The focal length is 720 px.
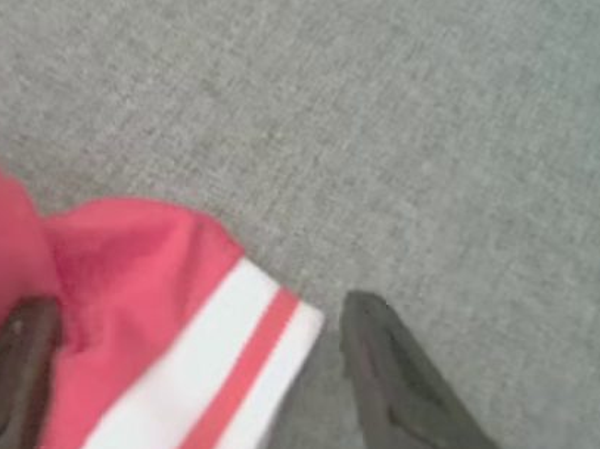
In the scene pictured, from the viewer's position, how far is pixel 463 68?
0.156 m

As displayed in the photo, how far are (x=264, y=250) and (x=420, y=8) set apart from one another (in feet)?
0.242

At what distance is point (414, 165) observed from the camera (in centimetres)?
13.8

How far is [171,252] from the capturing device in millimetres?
103

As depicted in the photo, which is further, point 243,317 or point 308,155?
point 308,155

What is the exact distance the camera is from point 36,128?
0.115 meters

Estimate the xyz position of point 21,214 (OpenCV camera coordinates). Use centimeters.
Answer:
(-3.7, -0.1, 9.3)

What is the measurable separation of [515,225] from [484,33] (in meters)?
0.048

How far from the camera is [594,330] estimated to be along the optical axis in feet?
0.438

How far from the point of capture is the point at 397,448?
84mm

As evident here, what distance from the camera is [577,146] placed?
0.154 m

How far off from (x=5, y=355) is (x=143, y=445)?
20mm

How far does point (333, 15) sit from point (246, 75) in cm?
2.7

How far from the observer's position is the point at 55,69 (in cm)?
12.3

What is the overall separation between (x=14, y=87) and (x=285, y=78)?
50 mm

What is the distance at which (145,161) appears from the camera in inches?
4.67

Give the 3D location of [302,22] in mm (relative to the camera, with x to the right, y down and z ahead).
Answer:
(0, -40, 148)

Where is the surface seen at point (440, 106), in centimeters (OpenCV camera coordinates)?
(2.7, -2.3, 14.8)

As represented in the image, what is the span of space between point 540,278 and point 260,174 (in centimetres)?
5.4
